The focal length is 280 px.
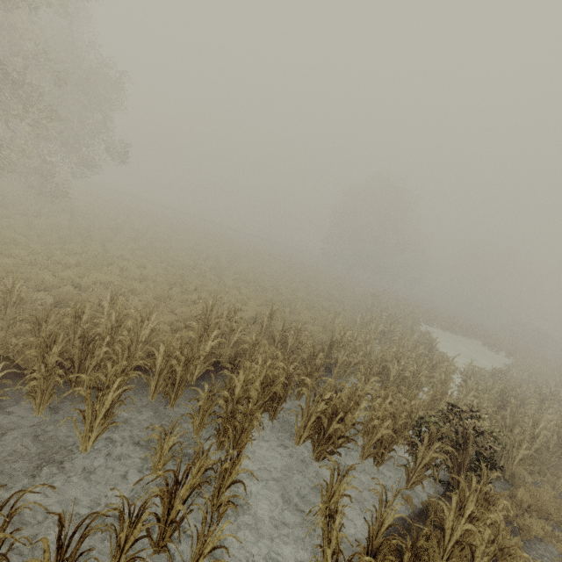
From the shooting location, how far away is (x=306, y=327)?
1437cm

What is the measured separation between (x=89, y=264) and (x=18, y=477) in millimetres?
9372

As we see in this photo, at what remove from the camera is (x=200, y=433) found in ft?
20.1

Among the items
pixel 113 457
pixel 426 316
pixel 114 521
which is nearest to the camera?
pixel 114 521

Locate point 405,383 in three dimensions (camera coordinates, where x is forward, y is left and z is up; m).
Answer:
(10.86, -4.80, -3.95)

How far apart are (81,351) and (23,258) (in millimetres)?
7347

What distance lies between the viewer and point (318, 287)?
88.7 ft

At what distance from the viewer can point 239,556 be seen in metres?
4.41

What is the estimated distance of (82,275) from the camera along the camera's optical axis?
10.6 meters

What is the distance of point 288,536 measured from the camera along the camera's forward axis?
4.95 m

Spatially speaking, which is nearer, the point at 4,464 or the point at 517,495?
the point at 4,464

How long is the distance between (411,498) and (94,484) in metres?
6.57

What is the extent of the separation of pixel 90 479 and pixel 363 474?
5.86 m

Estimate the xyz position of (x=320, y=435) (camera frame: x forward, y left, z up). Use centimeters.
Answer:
(670, -93, -370)

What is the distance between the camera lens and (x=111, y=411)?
18.1 feet

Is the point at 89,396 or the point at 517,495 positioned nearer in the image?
the point at 89,396

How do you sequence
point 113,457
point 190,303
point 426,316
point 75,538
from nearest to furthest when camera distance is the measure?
1. point 75,538
2. point 113,457
3. point 190,303
4. point 426,316

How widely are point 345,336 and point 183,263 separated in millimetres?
11193

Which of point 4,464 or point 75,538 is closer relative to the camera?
point 75,538

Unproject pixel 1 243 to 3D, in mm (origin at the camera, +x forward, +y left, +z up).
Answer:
(11320, 11267, 1503)
